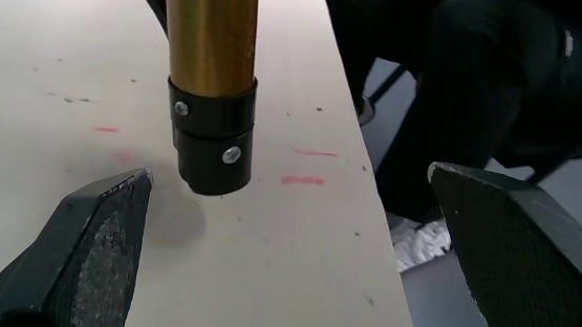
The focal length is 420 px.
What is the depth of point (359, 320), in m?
0.134
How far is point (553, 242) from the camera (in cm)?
6.4
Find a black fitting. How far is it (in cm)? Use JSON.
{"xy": [212, 126], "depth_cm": 12.8}
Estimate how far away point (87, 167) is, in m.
0.164
